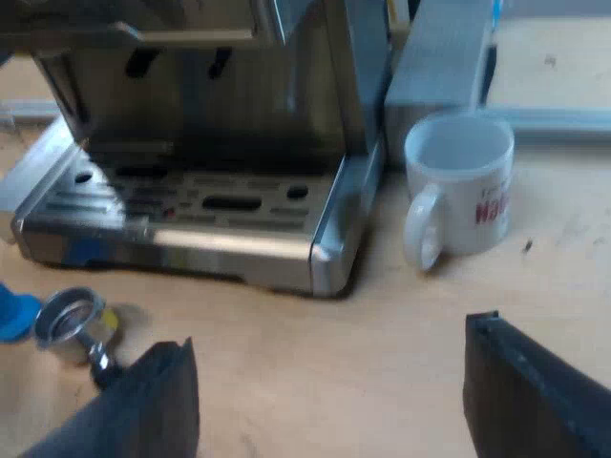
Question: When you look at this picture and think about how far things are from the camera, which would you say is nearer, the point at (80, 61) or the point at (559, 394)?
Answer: point at (559, 394)

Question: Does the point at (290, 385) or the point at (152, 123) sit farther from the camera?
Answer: point at (152, 123)

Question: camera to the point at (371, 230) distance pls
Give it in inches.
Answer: 21.0

